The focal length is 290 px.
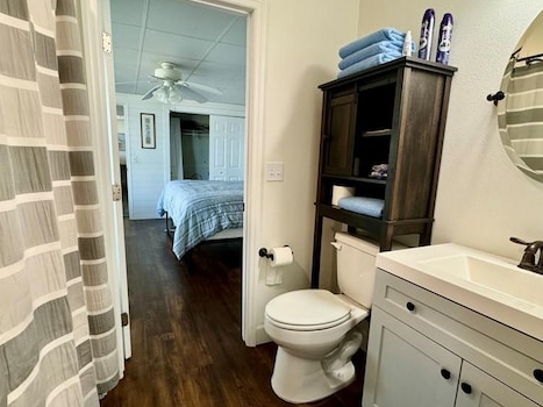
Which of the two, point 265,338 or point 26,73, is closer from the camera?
point 26,73

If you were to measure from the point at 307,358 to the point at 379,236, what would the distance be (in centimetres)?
73

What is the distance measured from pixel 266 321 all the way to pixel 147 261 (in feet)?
7.90

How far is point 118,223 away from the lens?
1555 millimetres

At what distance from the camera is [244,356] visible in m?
1.83

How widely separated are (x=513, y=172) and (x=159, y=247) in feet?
12.4

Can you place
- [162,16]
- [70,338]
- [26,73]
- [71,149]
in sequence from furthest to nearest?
[162,16]
[71,149]
[70,338]
[26,73]

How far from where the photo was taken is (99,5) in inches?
53.2

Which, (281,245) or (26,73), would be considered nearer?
(26,73)

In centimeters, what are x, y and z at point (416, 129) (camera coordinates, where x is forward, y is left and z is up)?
(135, -66, 33)

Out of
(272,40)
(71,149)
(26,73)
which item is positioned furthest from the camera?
(272,40)

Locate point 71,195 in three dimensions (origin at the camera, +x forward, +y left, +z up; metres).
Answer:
(0.98, 0.69, 0.02)

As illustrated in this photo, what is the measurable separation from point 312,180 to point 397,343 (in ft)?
3.58

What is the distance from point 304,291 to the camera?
170 cm

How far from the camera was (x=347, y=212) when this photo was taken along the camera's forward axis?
1607mm

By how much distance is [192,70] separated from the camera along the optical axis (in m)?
3.78

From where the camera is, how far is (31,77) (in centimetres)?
75

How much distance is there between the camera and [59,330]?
0.85 m

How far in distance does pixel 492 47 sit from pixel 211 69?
3.18 metres

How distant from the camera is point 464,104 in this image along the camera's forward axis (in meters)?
1.34

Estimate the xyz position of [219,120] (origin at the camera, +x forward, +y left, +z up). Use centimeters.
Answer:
(566, 103, 160)

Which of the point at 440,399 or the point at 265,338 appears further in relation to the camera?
the point at 265,338

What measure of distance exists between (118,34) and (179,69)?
1039 mm
